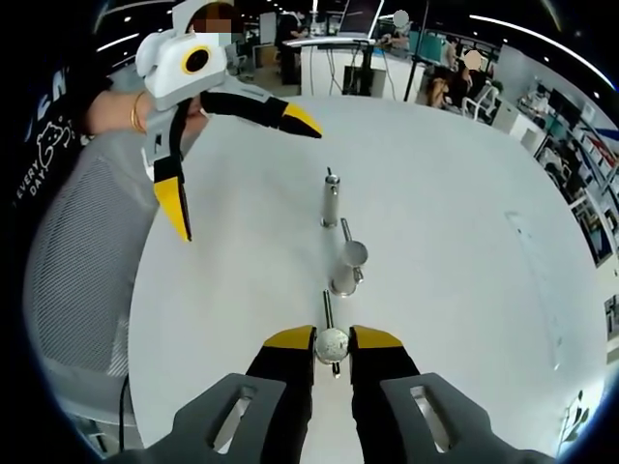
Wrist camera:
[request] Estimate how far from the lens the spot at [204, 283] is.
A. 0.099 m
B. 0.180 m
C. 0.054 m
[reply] B
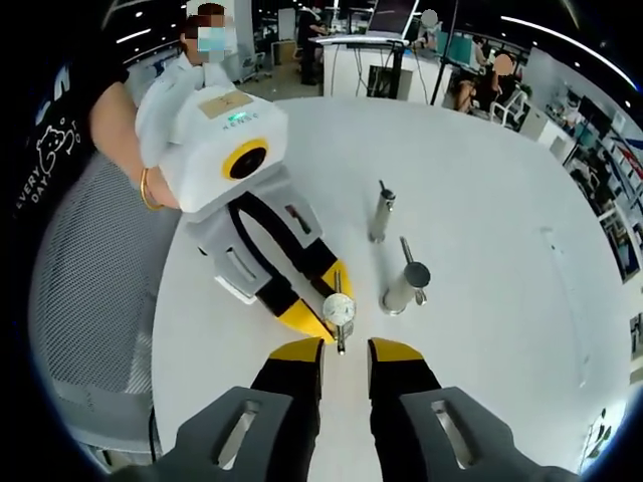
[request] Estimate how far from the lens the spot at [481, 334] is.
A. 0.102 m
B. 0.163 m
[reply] B
